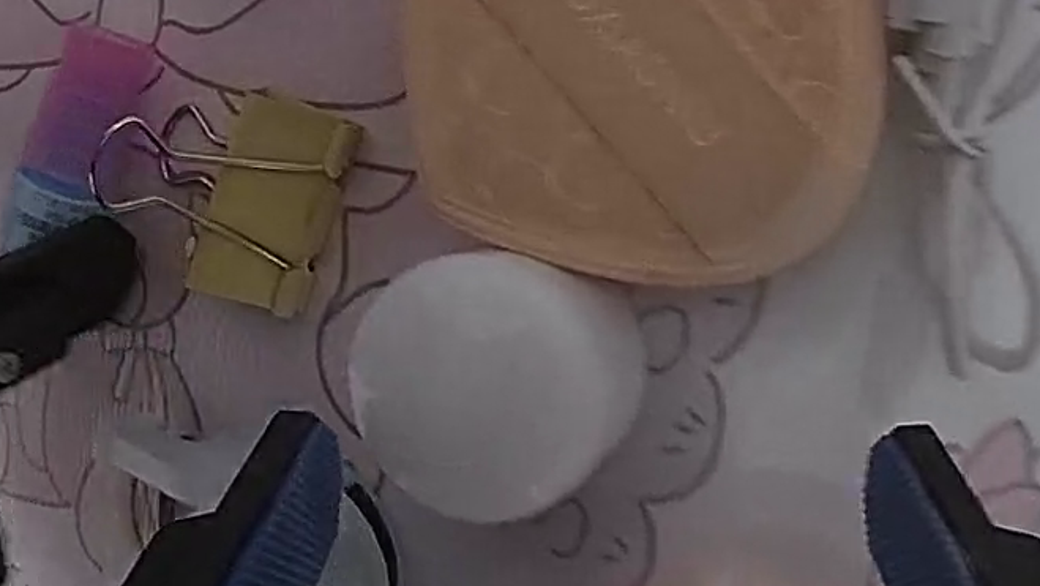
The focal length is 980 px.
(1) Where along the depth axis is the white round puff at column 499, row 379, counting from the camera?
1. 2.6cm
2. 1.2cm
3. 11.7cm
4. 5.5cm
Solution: 3. 11.7cm
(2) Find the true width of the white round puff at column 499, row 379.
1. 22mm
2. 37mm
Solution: 2. 37mm
